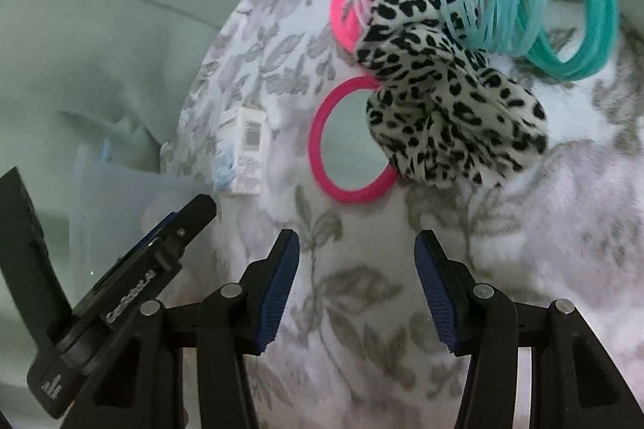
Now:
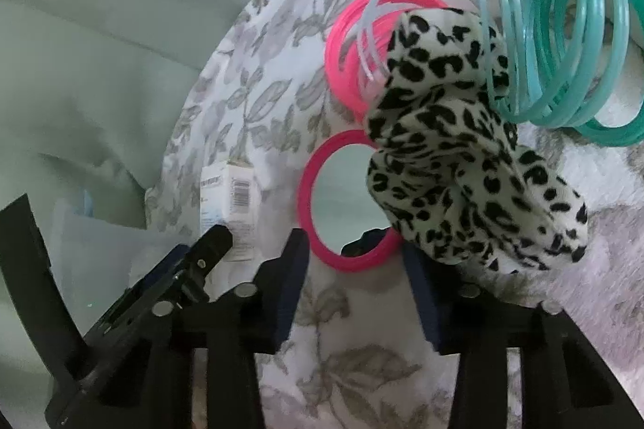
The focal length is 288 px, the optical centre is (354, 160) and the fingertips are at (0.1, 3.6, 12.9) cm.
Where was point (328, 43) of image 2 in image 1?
out of view
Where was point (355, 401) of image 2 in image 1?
[341, 326]
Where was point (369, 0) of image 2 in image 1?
out of view
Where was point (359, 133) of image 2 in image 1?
[364, 79]
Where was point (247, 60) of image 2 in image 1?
[264, 19]
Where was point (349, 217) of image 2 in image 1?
[351, 157]
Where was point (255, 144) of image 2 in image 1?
[268, 90]
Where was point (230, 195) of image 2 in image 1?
[243, 134]
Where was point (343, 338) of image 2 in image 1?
[335, 261]
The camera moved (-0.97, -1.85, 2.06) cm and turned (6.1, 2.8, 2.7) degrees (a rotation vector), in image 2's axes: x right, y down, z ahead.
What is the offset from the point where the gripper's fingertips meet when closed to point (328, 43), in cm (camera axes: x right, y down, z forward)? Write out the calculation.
Same point in image 1: out of view, so can't triangulate
Depth ≈ 12.2 cm
Right of the camera ≈ -1.2 cm
Down from the camera ≈ -5.3 cm
From the fingertips = (right, down, depth) - fingertips = (-1.2, -5.3, 12.2) - (0.1, 3.6, 12.9) = (-1.3, -8.9, -0.7) cm
Between the fingers? no
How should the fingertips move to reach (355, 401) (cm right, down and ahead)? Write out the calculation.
Same point in image 1: (341, 326)
Lens distortion: too large to triangulate
Depth ≈ 11.5 cm
Right of the camera ≈ 0.1 cm
Down from the camera ≈ 13.1 cm
From the fingertips = (right, down, depth) - fingertips = (0.1, 13.1, 11.5) - (0.1, 3.6, 12.9) = (0.0, 9.5, -1.4) cm
Between the fingers? no
